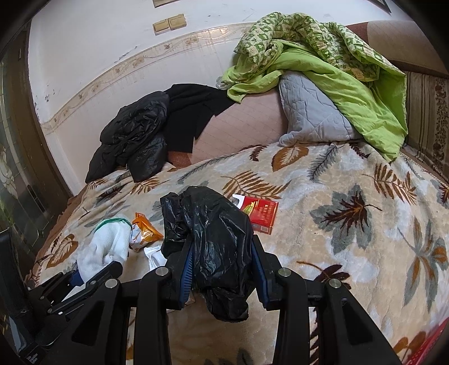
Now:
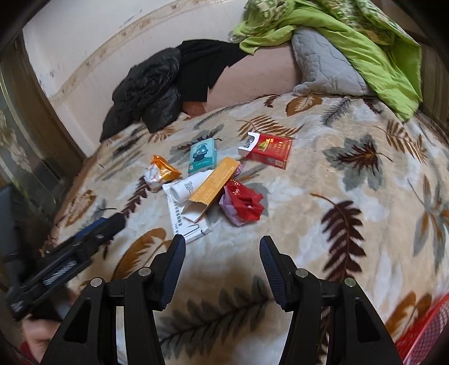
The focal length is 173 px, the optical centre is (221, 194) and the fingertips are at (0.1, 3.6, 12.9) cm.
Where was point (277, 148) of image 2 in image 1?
[262, 212]
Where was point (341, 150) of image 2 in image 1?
[328, 209]
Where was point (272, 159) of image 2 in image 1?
[257, 225]
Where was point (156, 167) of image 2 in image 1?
[137, 227]
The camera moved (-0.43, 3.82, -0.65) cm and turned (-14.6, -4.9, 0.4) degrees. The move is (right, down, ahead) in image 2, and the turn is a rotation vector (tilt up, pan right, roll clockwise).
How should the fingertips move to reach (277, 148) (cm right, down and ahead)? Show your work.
In image 1: (262, 212)
Lens distortion: too large to triangulate
Depth by eye: about 27.9 cm
Right of the camera: about 9.6 cm
Down from the camera: about -7.9 cm
From the fingertips = (right, down, depth) - fingertips = (9.6, -7.9, 27.9) - (0.1, 3.6, 12.9) = (9.5, -11.5, 15.0) cm
Would closing now pinch that exact spot? no
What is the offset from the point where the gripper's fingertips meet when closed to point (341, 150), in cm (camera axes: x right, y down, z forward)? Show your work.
In image 1: (328, 209)
Lens distortion: too large to triangulate
Depth by eye: about 24.7 cm
Right of the camera: about 21.4 cm
Down from the camera: about -7.7 cm
From the fingertips = (right, down, depth) - fingertips = (21.4, -7.7, 24.7) - (0.1, 3.6, 12.9) = (21.3, -11.3, 11.8) cm
Would closing now pinch that exact spot? no
